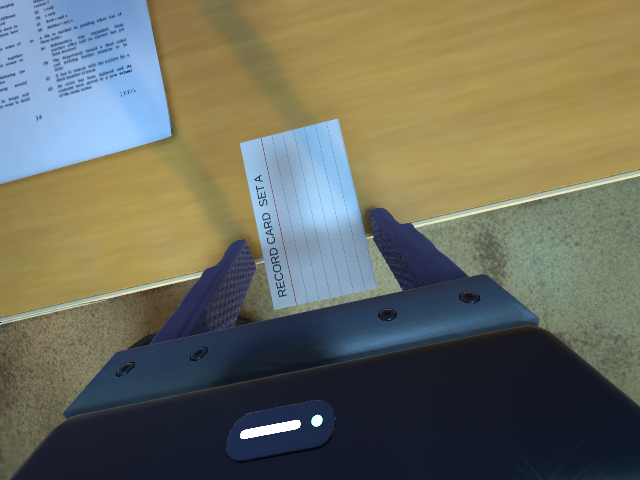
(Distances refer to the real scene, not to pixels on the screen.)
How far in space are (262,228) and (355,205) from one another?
0.07m

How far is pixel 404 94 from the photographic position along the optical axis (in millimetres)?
193

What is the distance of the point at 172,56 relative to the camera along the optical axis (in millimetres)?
207

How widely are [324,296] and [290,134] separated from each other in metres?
0.12

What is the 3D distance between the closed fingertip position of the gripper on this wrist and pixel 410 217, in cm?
7.3

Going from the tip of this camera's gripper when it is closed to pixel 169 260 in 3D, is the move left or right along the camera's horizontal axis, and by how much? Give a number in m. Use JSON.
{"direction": "left", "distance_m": 0.107}

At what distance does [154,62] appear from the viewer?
0.674 feet

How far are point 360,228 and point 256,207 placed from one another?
0.256 feet

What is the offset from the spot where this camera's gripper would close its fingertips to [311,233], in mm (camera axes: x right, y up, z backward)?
(0, 5, -6)

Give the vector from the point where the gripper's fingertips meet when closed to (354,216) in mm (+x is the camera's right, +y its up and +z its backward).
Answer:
(31, 17, -5)

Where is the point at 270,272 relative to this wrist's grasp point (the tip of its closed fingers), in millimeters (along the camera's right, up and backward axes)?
(-30, -24, -7)

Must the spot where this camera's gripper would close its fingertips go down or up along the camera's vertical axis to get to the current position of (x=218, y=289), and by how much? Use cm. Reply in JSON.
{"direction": "down", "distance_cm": 2.4}

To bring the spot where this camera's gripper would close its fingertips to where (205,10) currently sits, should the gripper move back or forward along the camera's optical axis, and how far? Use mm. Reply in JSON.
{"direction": "forward", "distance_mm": 22}

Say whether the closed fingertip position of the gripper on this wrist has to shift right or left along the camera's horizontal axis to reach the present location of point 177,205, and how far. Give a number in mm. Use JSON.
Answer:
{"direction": "left", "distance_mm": 102}

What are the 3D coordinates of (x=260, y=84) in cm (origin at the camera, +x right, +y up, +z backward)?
(-4.5, 11.8, -20.1)

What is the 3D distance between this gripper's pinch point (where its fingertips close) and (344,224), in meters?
0.03

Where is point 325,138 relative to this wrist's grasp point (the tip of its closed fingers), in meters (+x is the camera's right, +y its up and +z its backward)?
(0.011, 0.075, -0.009)

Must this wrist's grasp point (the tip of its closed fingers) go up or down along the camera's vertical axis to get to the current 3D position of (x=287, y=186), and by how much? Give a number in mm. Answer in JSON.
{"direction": "up", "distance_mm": 40}

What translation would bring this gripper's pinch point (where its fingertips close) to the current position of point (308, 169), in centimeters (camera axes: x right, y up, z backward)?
(-0.2, 5.2, -0.9)

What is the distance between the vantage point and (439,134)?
0.19 metres
